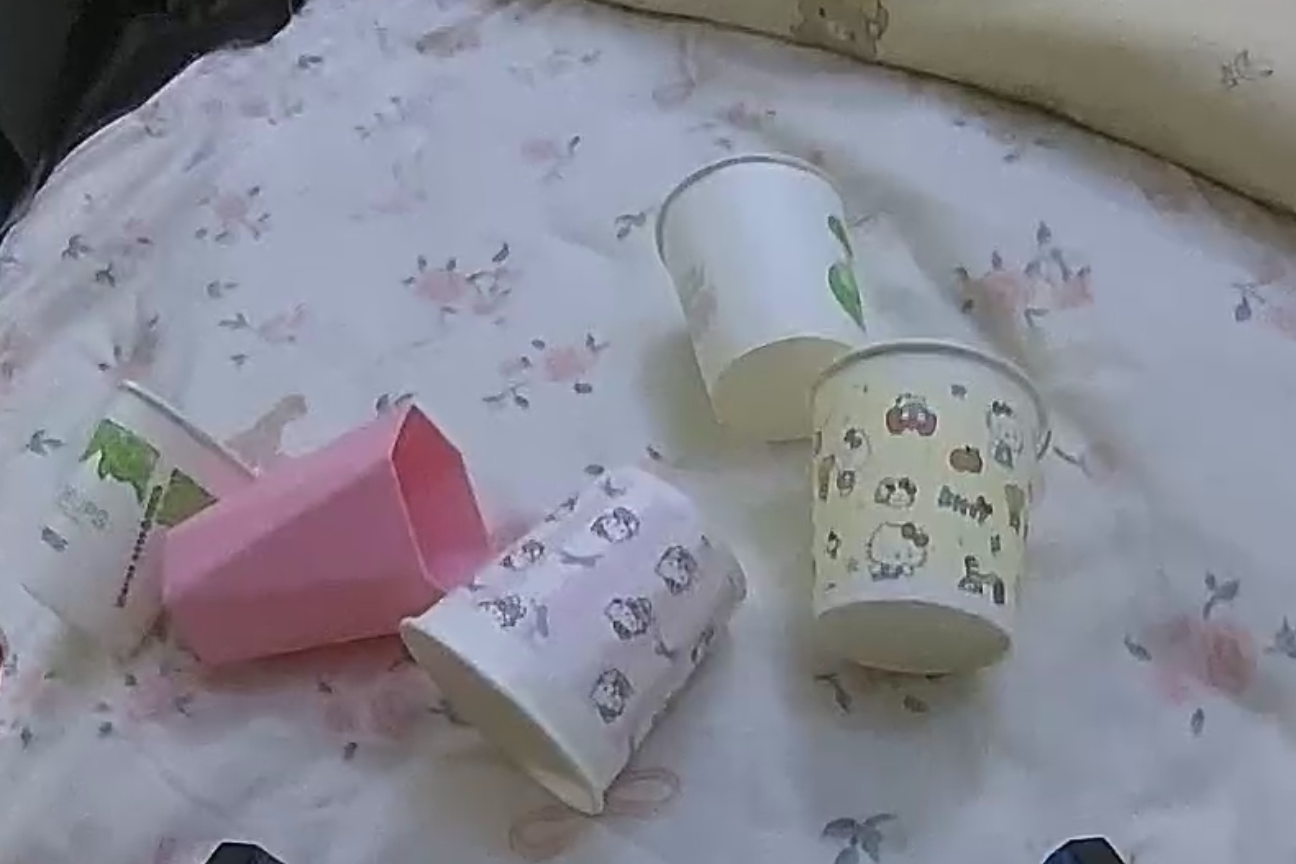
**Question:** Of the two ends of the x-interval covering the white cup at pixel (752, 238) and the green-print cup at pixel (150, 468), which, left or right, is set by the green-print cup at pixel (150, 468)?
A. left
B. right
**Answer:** A. left

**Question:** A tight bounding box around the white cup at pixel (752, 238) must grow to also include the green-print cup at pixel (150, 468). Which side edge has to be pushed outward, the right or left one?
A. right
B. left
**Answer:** B. left

